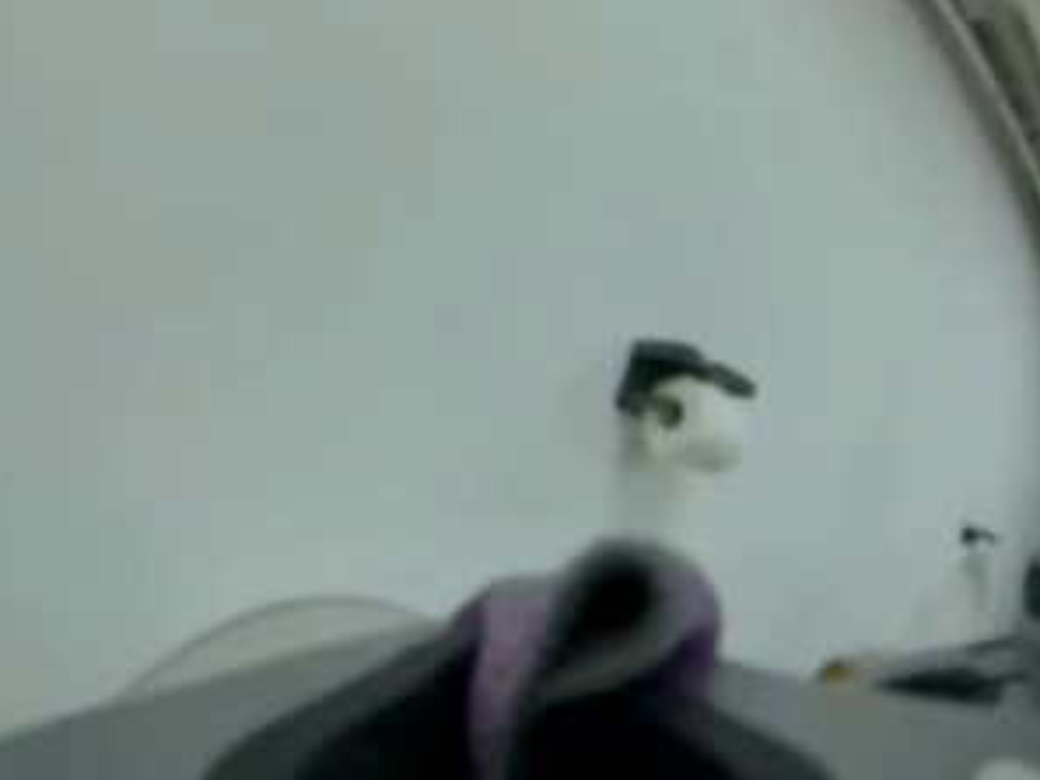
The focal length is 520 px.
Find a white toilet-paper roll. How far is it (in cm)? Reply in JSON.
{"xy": [695, 424], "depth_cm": 59.3}
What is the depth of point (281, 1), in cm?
46.5
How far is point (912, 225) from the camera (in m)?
1.065
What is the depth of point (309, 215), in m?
0.500
